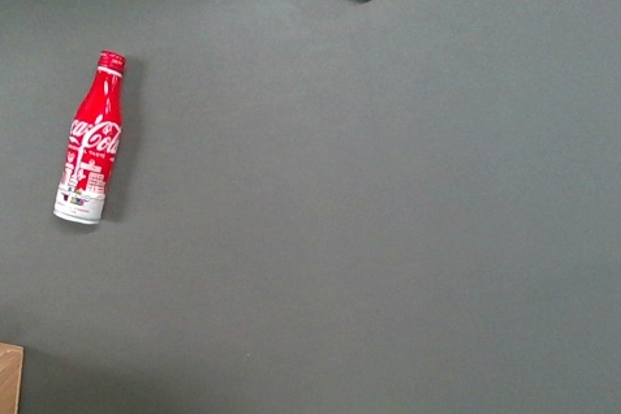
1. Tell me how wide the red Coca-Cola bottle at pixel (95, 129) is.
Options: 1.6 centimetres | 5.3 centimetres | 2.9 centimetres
5.3 centimetres
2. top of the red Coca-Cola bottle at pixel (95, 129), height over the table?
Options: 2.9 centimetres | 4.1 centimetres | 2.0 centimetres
4.1 centimetres
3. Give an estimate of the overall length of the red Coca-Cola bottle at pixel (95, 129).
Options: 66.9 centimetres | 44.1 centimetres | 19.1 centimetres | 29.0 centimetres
19.1 centimetres
